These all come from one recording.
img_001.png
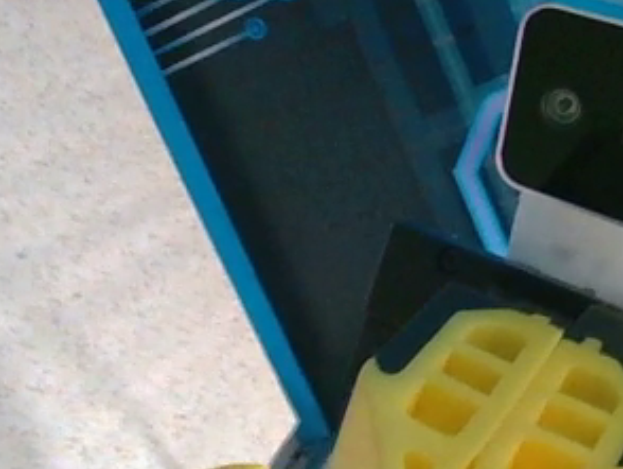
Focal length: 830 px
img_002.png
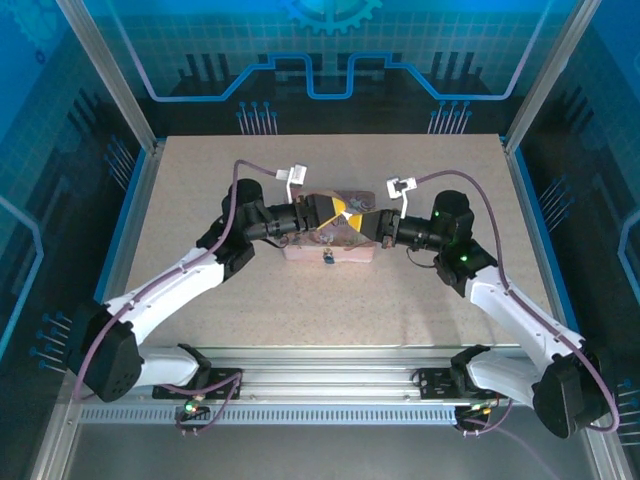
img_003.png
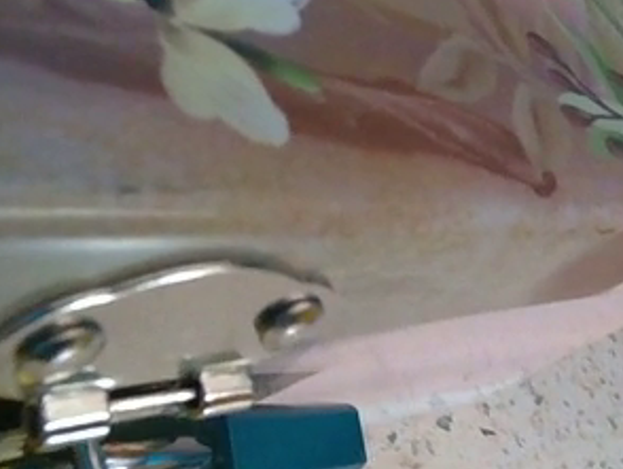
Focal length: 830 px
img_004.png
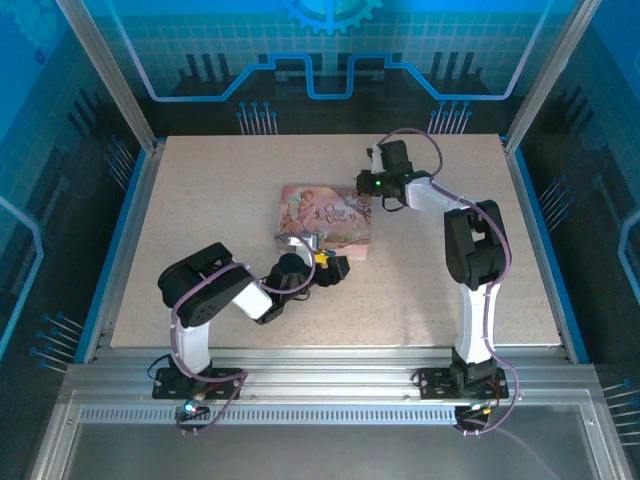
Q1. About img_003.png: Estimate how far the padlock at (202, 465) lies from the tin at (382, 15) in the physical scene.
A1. about 4.5 centimetres

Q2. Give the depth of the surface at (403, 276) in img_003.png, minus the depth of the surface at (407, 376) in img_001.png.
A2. -6.4 centimetres

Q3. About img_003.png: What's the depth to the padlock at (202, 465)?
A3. about 7.9 centimetres

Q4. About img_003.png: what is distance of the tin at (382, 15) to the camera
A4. about 7.6 centimetres

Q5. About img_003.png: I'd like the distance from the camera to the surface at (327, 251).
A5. about 6.6 centimetres

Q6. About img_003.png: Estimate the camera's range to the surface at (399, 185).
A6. about 6.8 centimetres

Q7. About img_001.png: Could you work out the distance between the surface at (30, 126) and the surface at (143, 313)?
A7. about 14.5 centimetres

